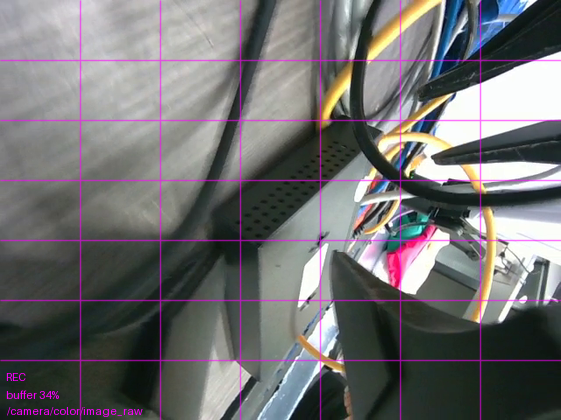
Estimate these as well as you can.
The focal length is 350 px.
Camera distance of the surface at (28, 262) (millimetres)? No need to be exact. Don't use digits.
Seventy-eight millimetres.
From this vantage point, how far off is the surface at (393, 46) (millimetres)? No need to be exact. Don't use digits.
Two hundred forty-two millimetres.
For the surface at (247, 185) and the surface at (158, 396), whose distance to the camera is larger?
The surface at (247, 185).
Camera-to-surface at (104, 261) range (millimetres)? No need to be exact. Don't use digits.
Ninety-eight millimetres.
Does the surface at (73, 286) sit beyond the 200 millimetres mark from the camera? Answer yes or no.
No.
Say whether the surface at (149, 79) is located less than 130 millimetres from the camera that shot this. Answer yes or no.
Yes.
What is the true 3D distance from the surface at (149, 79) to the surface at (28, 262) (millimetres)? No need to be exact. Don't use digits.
Fifty-two millimetres.
